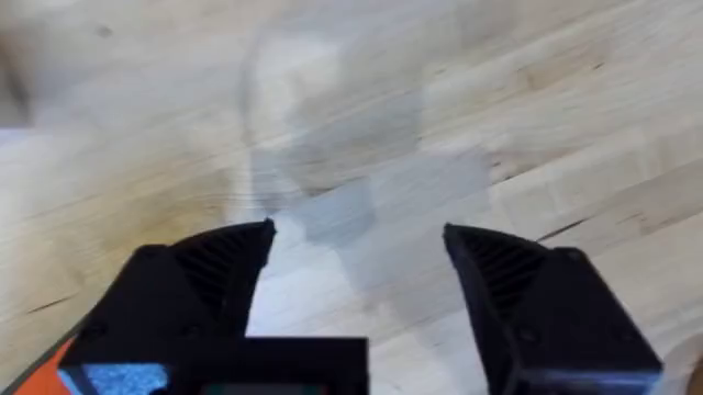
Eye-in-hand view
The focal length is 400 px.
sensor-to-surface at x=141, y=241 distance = 0.312 meters
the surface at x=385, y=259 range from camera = 0.330 meters
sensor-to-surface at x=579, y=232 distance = 0.338 meters
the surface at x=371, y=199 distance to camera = 0.318 meters
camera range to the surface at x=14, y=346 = 0.323 meters
